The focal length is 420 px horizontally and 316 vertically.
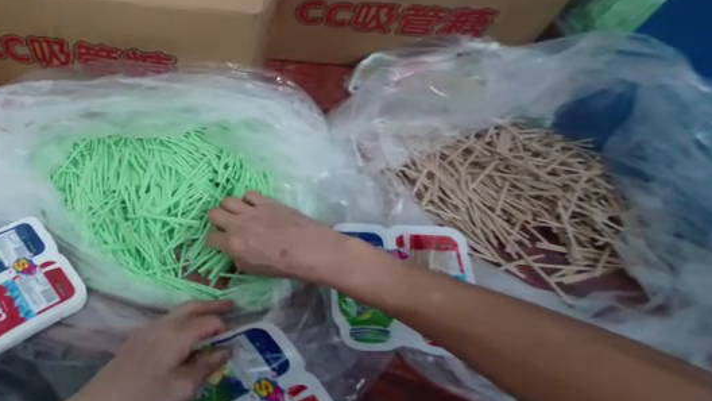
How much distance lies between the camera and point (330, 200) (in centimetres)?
45.7

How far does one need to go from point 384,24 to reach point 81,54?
510 millimetres

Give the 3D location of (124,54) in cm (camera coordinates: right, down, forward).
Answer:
(-25.9, -22.1, 43.3)

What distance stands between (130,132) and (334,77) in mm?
514

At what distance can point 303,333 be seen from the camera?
44.6 cm

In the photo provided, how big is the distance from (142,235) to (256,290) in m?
0.13

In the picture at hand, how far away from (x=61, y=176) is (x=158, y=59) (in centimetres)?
22.1

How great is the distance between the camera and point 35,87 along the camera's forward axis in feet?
1.17

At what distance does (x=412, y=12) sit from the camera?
699 mm

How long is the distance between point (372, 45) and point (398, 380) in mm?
631

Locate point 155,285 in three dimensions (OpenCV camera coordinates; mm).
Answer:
(-183, 114, 414)

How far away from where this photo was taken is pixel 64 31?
0.40 metres

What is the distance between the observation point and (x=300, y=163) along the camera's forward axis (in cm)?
43.0

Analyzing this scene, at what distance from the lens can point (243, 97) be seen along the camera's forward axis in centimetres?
43.8

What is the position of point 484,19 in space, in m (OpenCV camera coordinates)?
(0.214, -0.385, 0.753)

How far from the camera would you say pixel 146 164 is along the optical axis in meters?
0.47

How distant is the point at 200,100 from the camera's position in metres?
0.42
